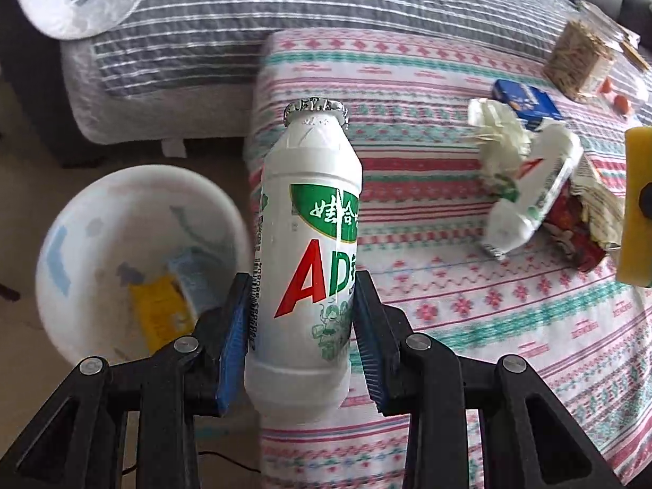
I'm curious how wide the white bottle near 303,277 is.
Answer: about 0.033 metres
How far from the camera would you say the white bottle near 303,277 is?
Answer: about 0.098 metres
